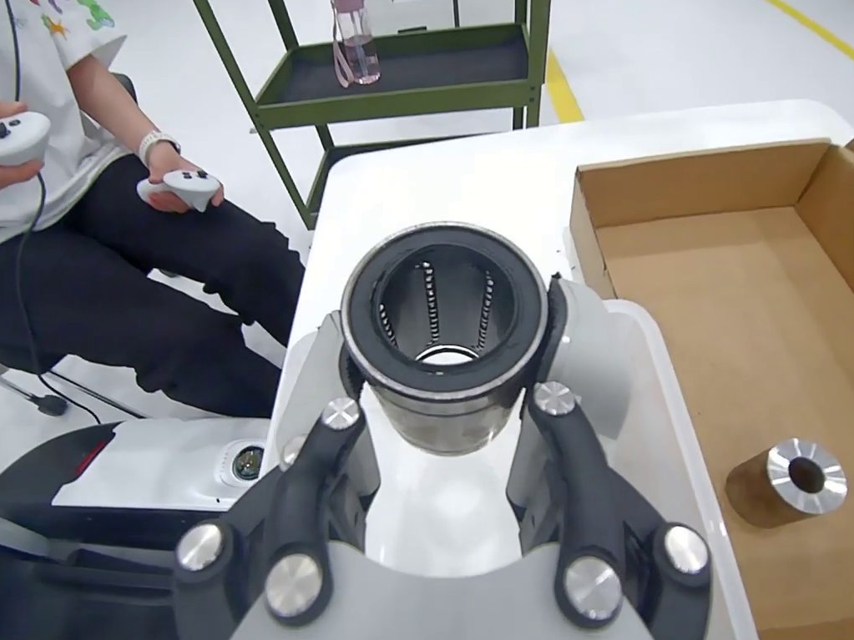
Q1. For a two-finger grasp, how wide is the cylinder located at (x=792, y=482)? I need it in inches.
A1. about 1.4 inches

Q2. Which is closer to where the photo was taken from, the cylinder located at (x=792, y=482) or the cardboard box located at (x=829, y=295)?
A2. the cylinder

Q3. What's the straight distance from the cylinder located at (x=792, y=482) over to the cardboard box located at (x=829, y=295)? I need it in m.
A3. about 0.177 meters

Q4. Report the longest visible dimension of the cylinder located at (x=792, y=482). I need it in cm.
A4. about 5.9 centimeters

